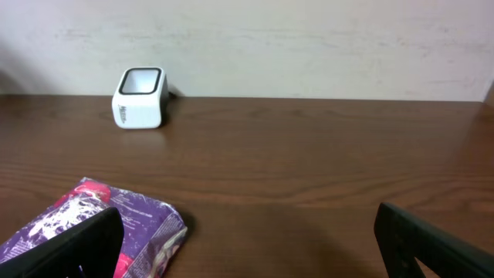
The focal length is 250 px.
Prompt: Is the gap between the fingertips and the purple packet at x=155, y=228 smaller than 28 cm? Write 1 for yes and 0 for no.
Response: 1

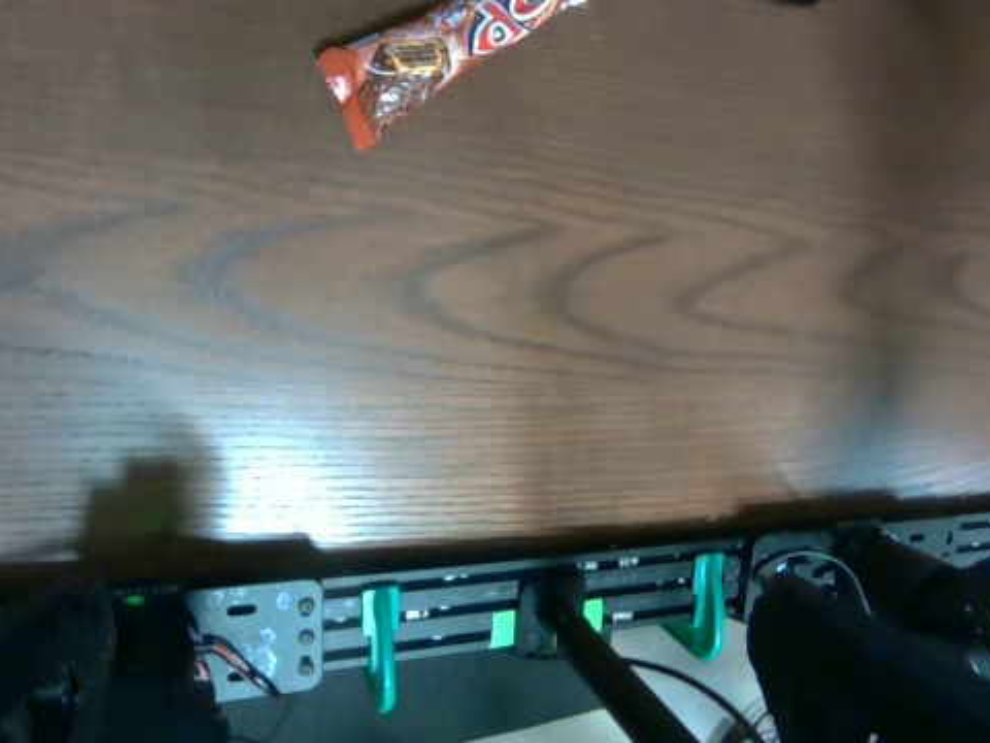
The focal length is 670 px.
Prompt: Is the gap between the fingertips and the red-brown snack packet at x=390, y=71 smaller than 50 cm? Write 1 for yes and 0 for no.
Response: 1

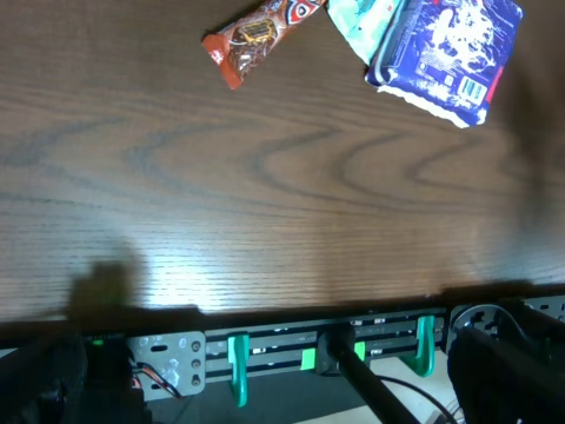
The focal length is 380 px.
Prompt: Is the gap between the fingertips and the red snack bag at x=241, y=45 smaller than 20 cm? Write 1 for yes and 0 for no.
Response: 0

